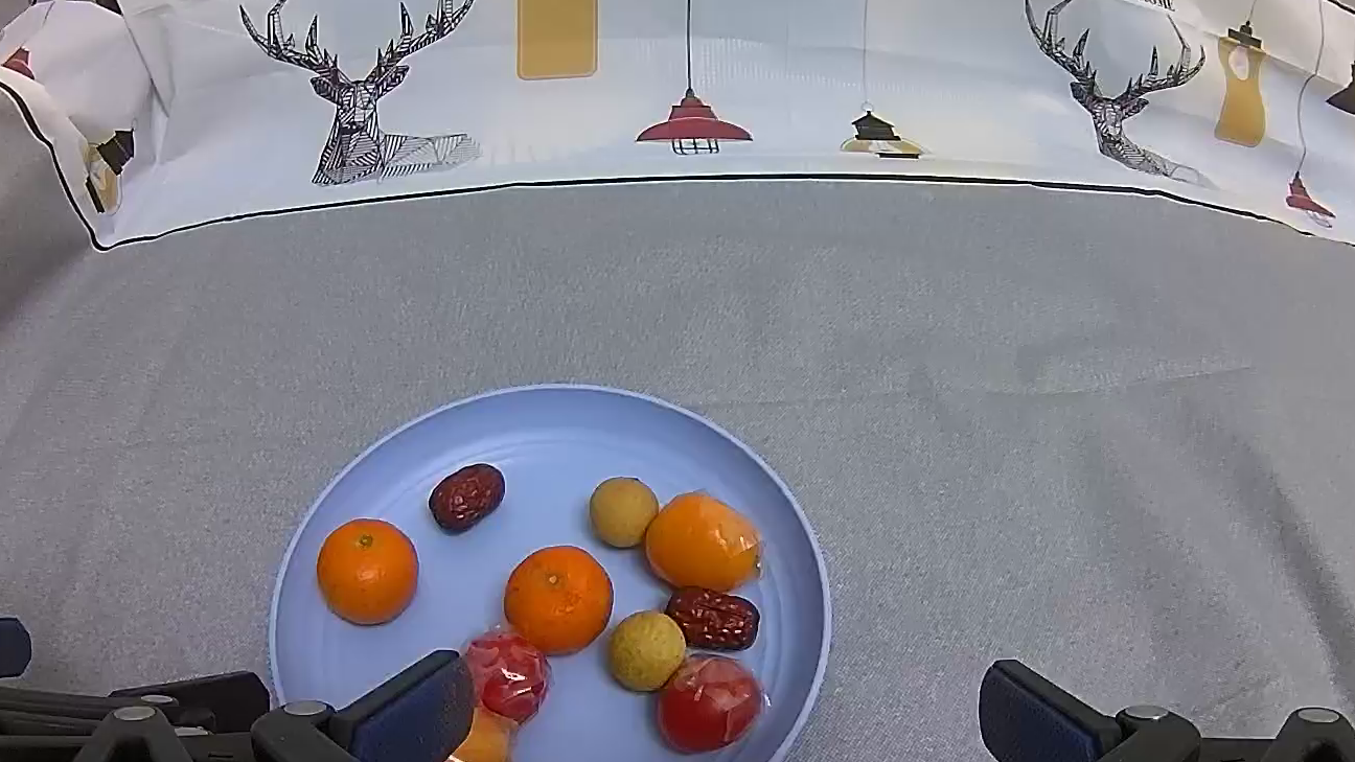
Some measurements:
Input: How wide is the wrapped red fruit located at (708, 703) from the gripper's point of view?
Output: Maybe 3.0 cm.
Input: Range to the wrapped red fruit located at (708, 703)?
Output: Estimated at 24.1 cm.
